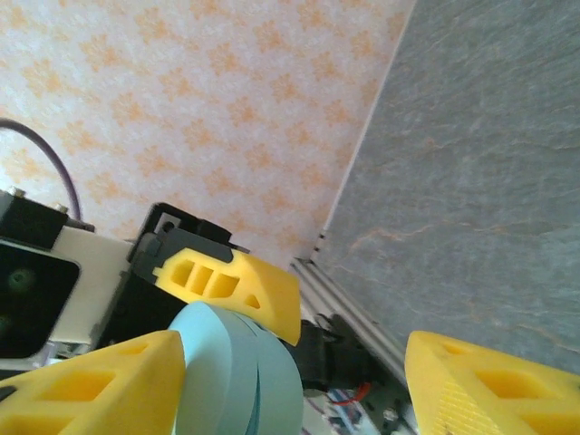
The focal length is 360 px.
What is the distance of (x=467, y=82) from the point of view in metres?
0.484

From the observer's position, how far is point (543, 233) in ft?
1.141

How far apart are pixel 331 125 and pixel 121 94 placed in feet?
1.305

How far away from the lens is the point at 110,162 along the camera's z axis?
61.2 cm

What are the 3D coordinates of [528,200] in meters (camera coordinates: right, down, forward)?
(0.247, -0.015, 0.369)

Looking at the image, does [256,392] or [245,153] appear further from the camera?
[245,153]

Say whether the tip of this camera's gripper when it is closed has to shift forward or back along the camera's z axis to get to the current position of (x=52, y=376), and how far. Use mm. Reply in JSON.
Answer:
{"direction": "back", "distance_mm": 26}

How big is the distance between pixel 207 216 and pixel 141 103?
234 mm

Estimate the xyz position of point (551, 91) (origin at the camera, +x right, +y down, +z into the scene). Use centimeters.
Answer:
(27.7, -13.2, 37.7)

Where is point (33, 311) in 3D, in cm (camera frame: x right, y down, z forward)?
(-10.0, 3.7, 13.5)

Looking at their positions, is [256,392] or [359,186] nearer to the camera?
[256,392]

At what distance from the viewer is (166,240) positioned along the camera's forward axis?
6.02 inches

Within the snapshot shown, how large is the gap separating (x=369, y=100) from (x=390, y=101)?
13.2 centimetres

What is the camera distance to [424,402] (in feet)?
0.269

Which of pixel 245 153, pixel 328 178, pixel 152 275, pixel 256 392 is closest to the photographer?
pixel 256 392

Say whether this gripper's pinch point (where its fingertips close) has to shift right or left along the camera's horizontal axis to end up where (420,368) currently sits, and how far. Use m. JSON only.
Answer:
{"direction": "right", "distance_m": 0.030}

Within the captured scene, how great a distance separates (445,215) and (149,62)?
0.527 meters

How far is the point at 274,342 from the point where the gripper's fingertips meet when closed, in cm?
1.0

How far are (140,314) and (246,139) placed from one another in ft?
1.829

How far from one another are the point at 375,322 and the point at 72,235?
451 millimetres

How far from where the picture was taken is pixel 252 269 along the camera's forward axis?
12.8 cm

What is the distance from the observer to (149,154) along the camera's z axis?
0.632m

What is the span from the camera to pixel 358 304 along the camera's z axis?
1.853 feet

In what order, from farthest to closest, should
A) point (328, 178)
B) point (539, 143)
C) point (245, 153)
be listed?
point (328, 178) > point (245, 153) > point (539, 143)

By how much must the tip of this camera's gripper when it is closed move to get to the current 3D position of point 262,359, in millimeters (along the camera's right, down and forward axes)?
(-9, 3, 0)

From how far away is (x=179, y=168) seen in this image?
2.159ft
